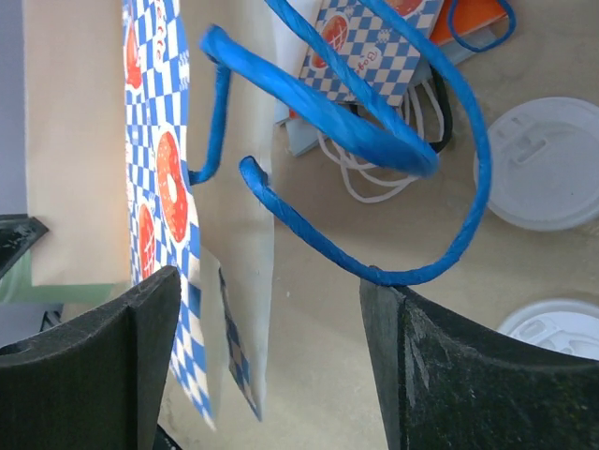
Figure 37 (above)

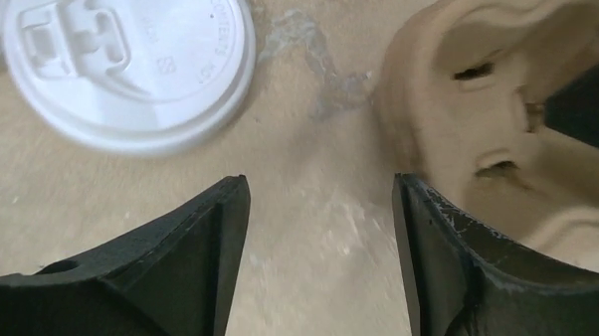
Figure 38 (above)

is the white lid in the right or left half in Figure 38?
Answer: left
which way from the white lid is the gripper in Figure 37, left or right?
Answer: left
